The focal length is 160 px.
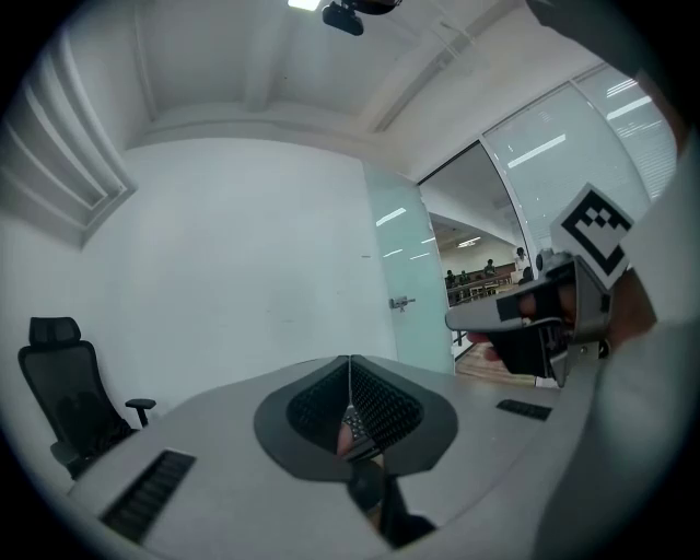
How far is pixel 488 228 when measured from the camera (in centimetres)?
338.6

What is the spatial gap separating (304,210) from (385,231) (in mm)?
744

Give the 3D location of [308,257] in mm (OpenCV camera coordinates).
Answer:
(-278, -138, 1137)

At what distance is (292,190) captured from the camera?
3.793ft

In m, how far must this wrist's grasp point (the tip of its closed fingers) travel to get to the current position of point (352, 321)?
1.121

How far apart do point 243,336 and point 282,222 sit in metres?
0.790

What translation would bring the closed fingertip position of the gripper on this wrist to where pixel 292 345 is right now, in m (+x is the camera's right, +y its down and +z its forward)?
(-0.365, 0.382, 0.871)

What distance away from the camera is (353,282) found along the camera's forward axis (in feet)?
4.135

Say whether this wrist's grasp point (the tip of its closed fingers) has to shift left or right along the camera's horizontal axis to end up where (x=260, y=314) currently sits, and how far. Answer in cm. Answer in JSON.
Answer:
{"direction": "left", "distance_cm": 54.4}

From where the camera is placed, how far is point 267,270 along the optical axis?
0.992m

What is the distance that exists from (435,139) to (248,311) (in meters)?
2.579

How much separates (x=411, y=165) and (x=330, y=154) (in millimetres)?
1125

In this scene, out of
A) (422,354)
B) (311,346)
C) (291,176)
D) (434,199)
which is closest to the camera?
(311,346)

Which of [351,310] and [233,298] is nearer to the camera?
[233,298]

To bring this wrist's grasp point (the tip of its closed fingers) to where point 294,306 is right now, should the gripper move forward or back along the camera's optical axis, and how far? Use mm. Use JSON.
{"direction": "forward", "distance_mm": 925}

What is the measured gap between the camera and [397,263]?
1.471m

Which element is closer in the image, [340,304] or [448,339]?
[340,304]

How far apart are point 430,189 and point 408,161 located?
2.619ft

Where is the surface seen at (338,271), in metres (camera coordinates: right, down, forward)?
(-0.075, -0.040, 1.221)

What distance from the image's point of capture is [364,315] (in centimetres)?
124.6

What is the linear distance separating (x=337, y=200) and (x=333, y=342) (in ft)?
3.710

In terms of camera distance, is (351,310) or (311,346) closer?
(311,346)

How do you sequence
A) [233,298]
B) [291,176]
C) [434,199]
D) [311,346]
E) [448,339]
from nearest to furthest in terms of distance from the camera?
[233,298] → [311,346] → [291,176] → [448,339] → [434,199]

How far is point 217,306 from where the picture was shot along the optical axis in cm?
81.5

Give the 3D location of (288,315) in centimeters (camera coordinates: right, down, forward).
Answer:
(-38.5, 24.6, 100.5)

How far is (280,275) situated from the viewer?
102.8 centimetres

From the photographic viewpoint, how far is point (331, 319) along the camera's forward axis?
112.9 cm
